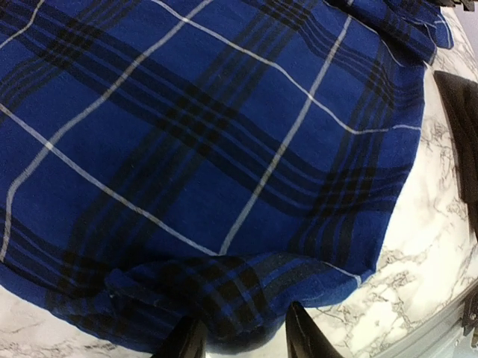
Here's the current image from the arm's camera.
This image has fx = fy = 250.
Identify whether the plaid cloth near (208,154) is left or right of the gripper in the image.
left

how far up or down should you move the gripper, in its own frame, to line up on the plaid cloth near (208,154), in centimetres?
up: 4.4

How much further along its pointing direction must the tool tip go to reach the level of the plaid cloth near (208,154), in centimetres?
7.1

